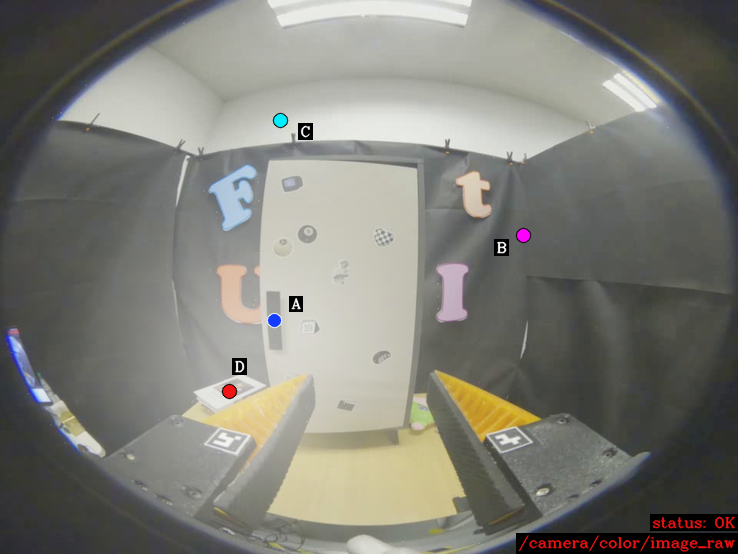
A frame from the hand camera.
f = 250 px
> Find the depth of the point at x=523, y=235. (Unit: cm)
114.3 cm
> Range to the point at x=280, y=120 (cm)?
115.1 cm
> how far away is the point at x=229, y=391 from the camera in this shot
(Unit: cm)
74.0 cm
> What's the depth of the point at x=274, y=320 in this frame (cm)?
53.3 cm
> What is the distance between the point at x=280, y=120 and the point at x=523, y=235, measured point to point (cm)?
161.6 cm
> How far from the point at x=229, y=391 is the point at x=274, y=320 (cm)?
54.2 cm
